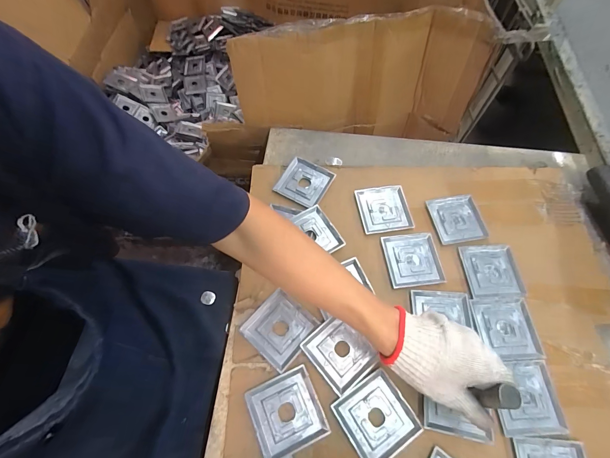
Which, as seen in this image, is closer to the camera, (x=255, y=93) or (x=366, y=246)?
(x=366, y=246)

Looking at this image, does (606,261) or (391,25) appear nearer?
(606,261)

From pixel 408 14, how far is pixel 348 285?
0.572 m

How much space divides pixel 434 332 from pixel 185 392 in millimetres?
363

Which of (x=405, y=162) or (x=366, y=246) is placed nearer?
(x=366, y=246)

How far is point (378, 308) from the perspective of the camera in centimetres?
34.5

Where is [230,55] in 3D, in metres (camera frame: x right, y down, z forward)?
(-0.162, -0.375, 0.654)

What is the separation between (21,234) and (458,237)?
0.563m

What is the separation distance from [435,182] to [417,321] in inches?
12.54

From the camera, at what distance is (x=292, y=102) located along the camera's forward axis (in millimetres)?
712

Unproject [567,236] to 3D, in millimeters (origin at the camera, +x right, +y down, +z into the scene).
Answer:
(466, 13, 538)

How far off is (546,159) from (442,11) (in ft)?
1.181

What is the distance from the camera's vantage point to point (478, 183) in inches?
22.92

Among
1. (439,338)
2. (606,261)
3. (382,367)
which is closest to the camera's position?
(439,338)

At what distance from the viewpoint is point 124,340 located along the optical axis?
1.336 feet

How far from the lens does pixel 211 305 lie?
51.5 centimetres

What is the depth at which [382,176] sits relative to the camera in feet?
1.918

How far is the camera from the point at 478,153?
2.026ft

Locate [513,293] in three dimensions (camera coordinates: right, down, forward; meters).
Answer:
(0.336, 0.104, 0.487)

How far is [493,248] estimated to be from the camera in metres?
0.522

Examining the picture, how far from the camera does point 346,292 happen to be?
0.336 meters

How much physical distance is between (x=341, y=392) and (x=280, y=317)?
0.441ft

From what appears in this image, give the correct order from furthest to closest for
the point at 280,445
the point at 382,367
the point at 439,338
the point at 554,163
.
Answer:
1. the point at 554,163
2. the point at 382,367
3. the point at 280,445
4. the point at 439,338
